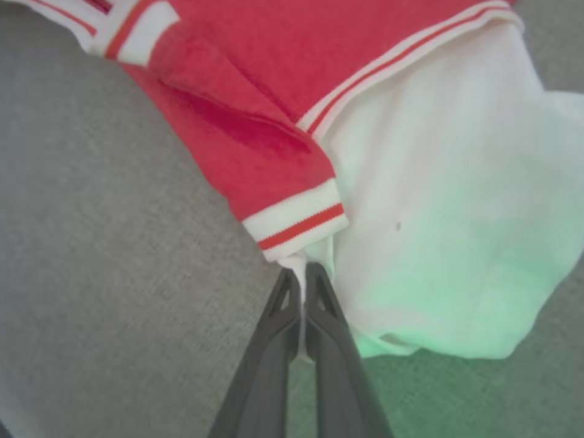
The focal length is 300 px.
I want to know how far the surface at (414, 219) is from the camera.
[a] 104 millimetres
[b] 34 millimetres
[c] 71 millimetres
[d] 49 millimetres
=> a
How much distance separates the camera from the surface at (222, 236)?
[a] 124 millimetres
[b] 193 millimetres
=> a
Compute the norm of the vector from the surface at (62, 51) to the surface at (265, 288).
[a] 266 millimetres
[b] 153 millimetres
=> b
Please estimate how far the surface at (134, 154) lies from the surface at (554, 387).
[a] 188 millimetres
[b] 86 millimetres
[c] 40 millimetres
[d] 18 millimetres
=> a
